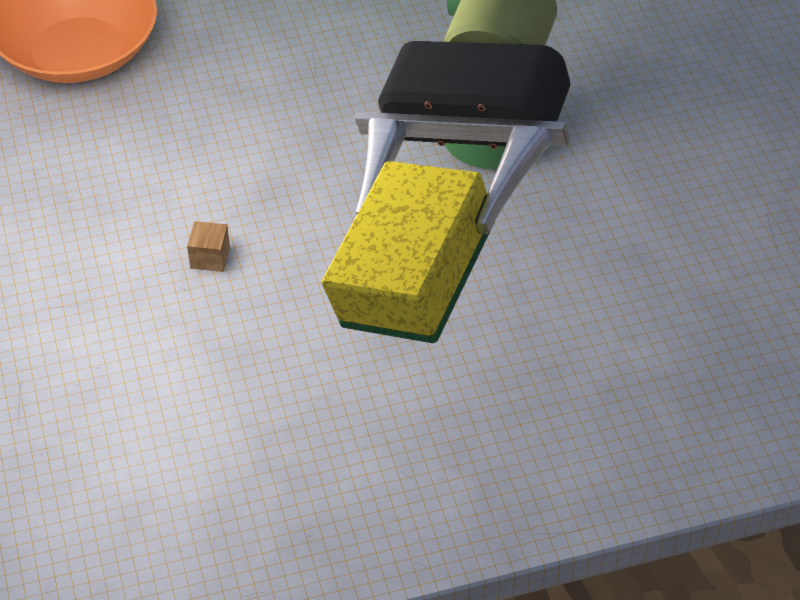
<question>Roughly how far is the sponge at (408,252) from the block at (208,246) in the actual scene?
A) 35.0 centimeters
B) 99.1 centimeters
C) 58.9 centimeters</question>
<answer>A)</answer>
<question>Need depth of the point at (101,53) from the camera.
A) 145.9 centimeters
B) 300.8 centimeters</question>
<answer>A)</answer>
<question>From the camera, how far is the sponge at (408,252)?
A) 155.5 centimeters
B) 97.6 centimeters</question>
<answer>B)</answer>
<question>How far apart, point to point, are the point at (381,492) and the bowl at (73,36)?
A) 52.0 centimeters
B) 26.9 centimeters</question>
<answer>A)</answer>
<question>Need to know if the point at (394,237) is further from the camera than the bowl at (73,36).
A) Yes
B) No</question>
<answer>B)</answer>
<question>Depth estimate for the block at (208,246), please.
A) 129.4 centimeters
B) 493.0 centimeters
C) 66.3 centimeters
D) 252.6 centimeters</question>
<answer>A)</answer>
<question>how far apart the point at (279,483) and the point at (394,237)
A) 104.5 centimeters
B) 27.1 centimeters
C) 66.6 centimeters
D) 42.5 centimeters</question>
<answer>B)</answer>
